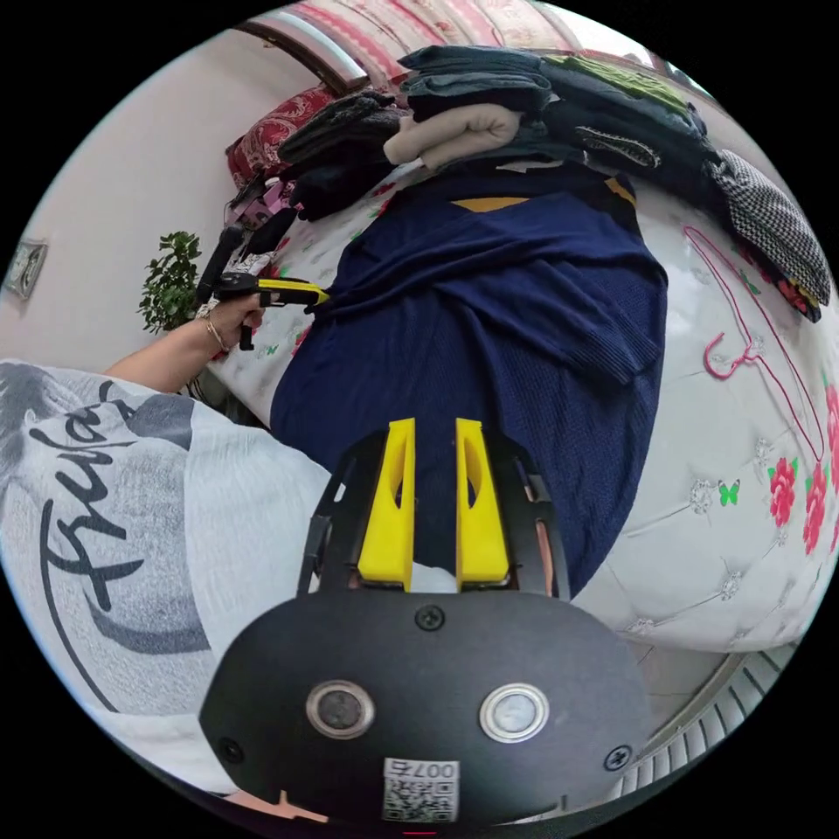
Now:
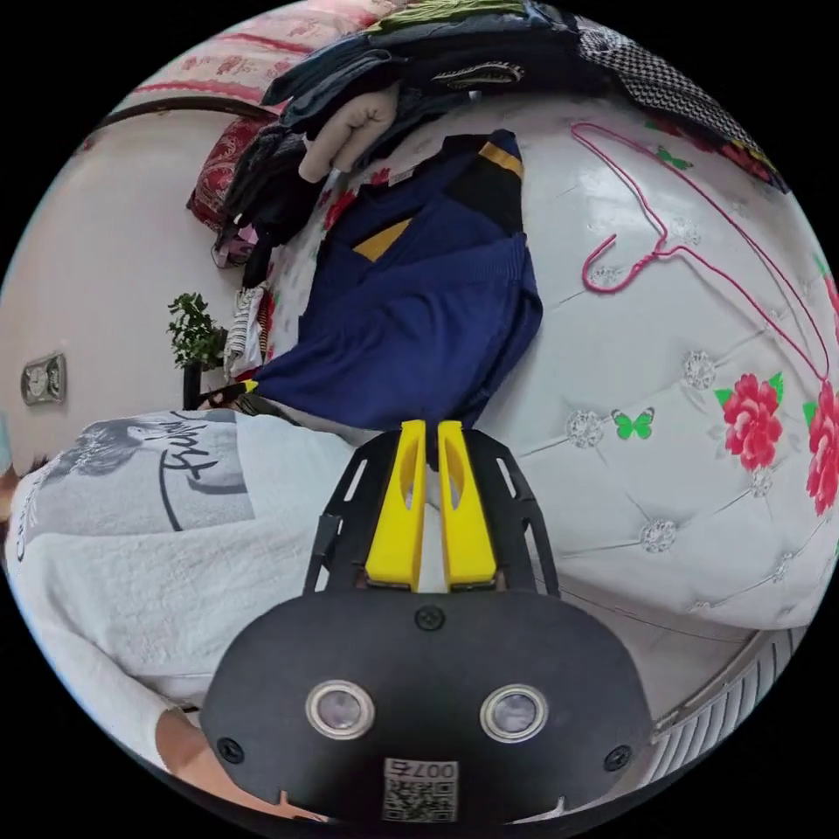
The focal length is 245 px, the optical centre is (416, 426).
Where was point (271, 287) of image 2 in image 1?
[278, 260]
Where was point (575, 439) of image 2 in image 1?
[694, 505]
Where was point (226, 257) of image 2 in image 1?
[238, 217]
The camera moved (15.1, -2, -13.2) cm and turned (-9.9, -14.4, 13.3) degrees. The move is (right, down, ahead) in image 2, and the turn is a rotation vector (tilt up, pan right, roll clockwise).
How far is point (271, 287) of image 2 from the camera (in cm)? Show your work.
Same point in image 1: (278, 260)
Lens distortion: too large to triangulate
Depth ~ 84.1 cm
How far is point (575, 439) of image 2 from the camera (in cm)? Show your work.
Same point in image 1: (694, 505)
Lens distortion: too large to triangulate
Depth ~ 19.8 cm
